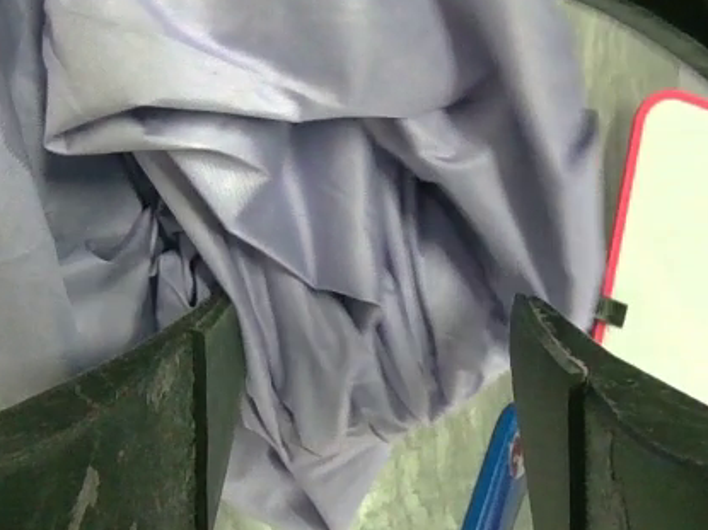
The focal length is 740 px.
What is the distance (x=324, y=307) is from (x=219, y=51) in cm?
5.2

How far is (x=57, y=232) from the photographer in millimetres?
133

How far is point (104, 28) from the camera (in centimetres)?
10.8

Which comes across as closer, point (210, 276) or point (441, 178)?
point (441, 178)

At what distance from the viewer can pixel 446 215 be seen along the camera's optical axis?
13.9 cm

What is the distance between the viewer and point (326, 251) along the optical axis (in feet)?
0.45

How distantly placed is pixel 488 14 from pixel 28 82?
7.5 centimetres

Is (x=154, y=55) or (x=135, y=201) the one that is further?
(x=135, y=201)

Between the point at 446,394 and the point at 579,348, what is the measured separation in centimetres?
5.6

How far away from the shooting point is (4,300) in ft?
0.39

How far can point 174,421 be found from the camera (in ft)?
0.35

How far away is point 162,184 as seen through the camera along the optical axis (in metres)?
0.13

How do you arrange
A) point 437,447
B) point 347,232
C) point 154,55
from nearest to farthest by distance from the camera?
1. point 154,55
2. point 347,232
3. point 437,447

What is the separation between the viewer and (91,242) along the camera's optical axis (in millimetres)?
138

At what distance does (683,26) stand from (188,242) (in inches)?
3.69

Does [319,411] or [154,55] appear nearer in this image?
[154,55]

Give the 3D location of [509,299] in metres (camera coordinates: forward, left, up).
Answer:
(0.143, -0.030, -0.007)

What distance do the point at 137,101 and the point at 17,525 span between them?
0.06m

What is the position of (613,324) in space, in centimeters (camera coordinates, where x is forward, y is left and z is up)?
(38.6, -13.8, -3.2)

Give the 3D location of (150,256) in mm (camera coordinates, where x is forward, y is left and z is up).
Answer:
(144, 38, 2)

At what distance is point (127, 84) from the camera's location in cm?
10.9

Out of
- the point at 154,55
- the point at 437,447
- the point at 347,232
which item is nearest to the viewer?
the point at 154,55

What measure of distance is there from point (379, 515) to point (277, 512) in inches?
4.23
